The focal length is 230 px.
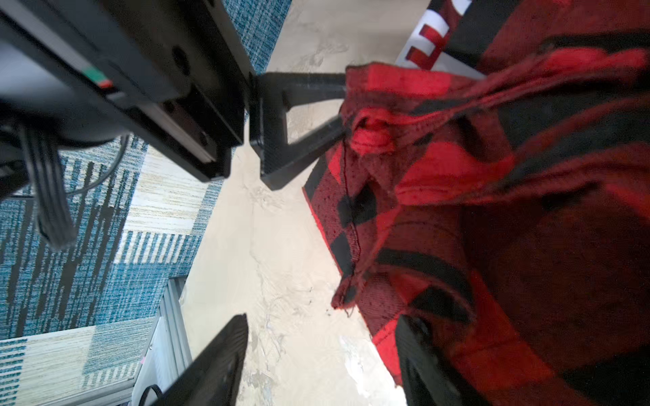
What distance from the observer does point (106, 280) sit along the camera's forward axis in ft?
1.405

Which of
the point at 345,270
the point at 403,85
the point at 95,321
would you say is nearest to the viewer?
the point at 403,85

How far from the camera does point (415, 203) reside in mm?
97

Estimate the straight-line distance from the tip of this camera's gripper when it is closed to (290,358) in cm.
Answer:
16.4

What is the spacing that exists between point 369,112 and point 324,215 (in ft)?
0.294

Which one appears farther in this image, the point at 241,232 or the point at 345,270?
the point at 241,232

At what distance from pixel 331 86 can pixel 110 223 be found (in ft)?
1.528

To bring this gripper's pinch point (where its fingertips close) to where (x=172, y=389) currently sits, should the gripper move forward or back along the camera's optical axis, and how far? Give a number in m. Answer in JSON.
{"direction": "back", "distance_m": 0.035}

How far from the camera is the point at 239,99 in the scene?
122 millimetres

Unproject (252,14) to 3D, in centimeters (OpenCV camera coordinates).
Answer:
(-11.3, -28.9, 37.8)

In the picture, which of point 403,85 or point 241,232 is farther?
point 241,232

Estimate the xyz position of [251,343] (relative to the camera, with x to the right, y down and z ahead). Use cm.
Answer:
(-8.2, 15.8, 27.0)

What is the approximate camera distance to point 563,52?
0.079 m

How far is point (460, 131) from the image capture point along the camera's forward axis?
98mm

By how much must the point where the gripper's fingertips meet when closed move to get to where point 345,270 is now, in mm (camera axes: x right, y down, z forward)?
(18, -4, 67)

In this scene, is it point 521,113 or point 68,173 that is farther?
point 68,173

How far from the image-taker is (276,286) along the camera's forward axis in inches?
10.03

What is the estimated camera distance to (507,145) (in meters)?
0.089

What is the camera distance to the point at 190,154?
94 mm

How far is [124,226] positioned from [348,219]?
0.445 metres

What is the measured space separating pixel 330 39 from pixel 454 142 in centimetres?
22.3

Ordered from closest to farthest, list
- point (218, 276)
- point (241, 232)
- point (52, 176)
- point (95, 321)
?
point (52, 176) → point (241, 232) → point (218, 276) → point (95, 321)

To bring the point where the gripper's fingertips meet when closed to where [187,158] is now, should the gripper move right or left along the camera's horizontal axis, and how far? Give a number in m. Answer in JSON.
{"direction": "left", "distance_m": 0.053}

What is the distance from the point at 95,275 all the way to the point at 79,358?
7.71 inches

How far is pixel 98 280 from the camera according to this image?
42.0 cm

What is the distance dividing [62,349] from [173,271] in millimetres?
217

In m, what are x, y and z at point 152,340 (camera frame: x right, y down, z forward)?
(-0.371, 0.289, 0.502)
